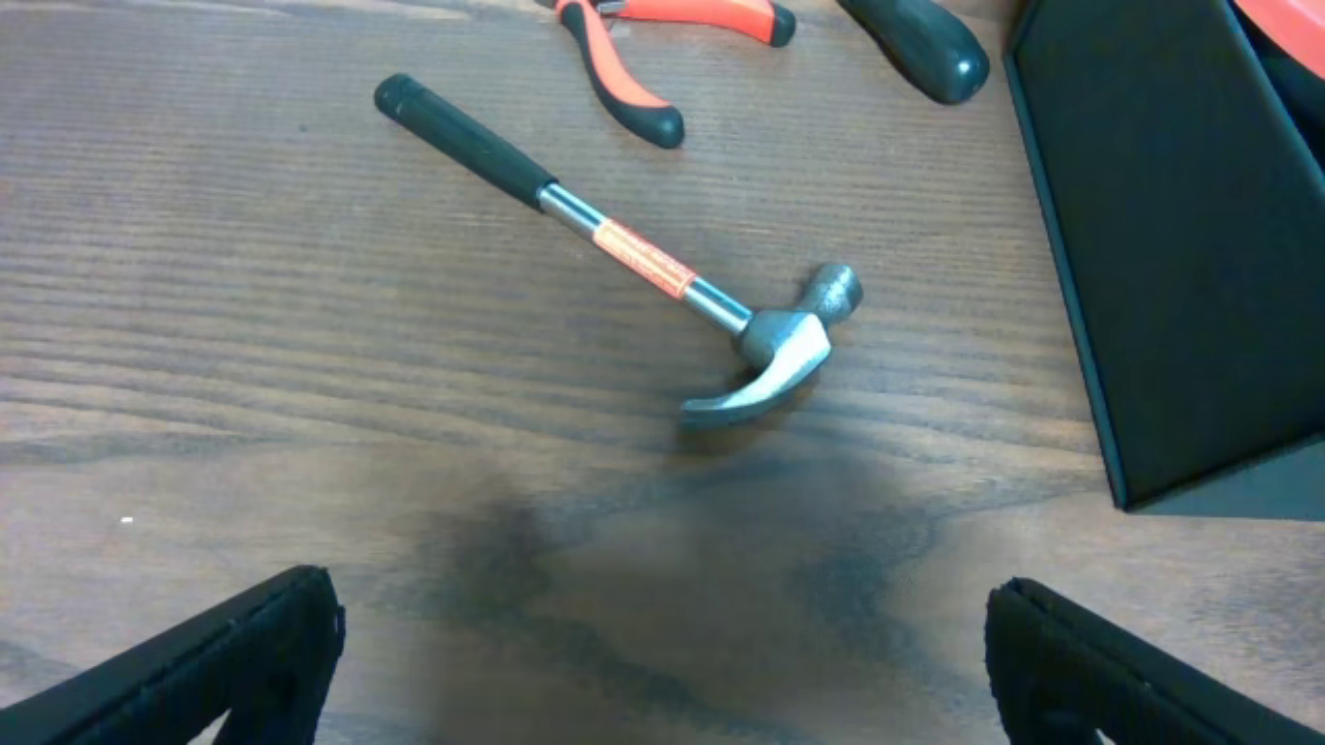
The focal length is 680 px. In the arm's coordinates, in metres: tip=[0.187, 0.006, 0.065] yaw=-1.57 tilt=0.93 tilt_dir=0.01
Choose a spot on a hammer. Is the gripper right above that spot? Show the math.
Hammer: pixel (779, 338)
Spot straight below the gripper: (666, 656)
Gap right in the picture ≈ 0.029 m
Gap up in the picture ≈ 0.079 m
Picture right, in the arm's axes = (cos(yaw), sin(yaw)) = (cos(-1.57), sin(-1.57)) = (0.001, -1.000)
Picture up, in the arm's axes = (-sin(yaw), cos(yaw)) = (1.000, 0.001)
Move = gap right × picture right + gap up × picture up = 0.029 × (0.001, -1.000) + 0.079 × (1.000, 0.001) = (0.079, -0.029) m
Goal = tip + move = (0.187, 0.006) + (0.079, -0.029) = (0.266, -0.023) m
Length of the move = √(0.079² + (-0.029)²) = 0.084 m
Lined up (within 0.02 m)? 0.084 ≥ 0.02, so no
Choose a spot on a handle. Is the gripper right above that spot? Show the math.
Handle: pixel (410, 104)
Spot straight below the gripper: (666, 656)
Gap right in the picture ≈ -0.092 m
Gap up in the picture ≈ 0.177 m
Picture right, in the arm's axes = (cos(yaw), sin(yaw)) = (cos(-1.57), sin(-1.57)) = (0.001, -1.000)
Picture up, in the arm's axes = (-sin(yaw), cos(yaw)) = (1.000, 0.001)
Move = gap right × picture right + gap up × picture up = -0.092 × (0.001, -1.000) + 0.177 × (1.000, 0.001) = (0.177, 0.092) m
Goal = tip + move = (0.187, 0.006) + (0.177, 0.092) = (0.364, 0.098) m
Length of the move = √(0.177² + 0.092²) = 0.199 m
Lined up (within 0.02 m)? 0.199 ≥ 0.02, so no
